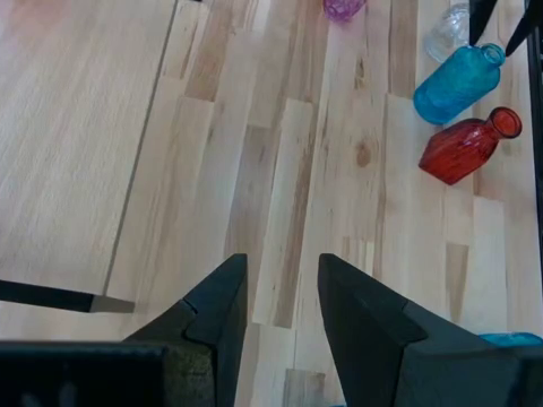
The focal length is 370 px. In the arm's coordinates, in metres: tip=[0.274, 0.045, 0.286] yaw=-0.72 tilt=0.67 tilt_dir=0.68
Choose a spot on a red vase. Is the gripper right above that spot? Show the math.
Red vase: pixel (462, 146)
Spot straight below the gripper: (229, 308)
Gap right in the image ≈ 0.263 m
Gap up in the image ≈ 0.179 m
Image right, in the arm's axes = (cos(yaw), sin(yaw)) = (cos(-0.72), sin(-0.72)) = (0.752, -0.659)
Image up, in the arm's axes = (-sin(yaw), cos(yaw)) = (0.659, 0.752)
Move = gap right · image right + gap up · image up = 0.263 · (0.752, -0.659) + 0.179 · (0.659, 0.752) = (0.316, -0.039) m
Target = tip + move = (0.274, 0.045) + (0.316, -0.039) = (0.590, 0.006) m
Length of the move = √(0.316² + (-0.039)²) = 0.318 m
Lined up (within 0.02 m)? 0.318 ≥ 0.02, so no
